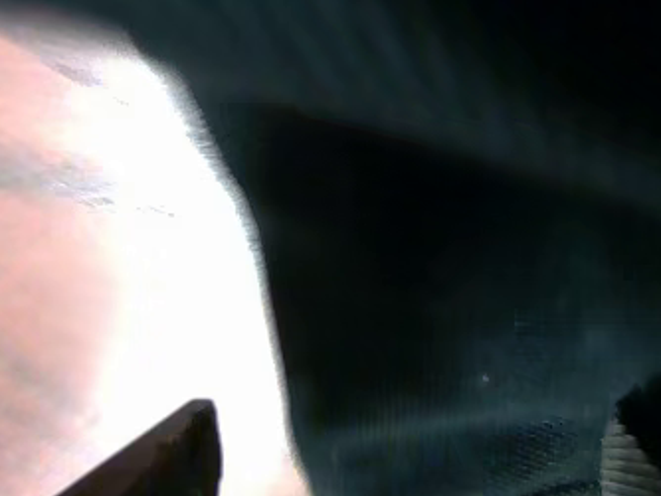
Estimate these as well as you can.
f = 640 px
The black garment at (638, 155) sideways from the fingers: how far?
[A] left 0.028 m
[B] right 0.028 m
[B]
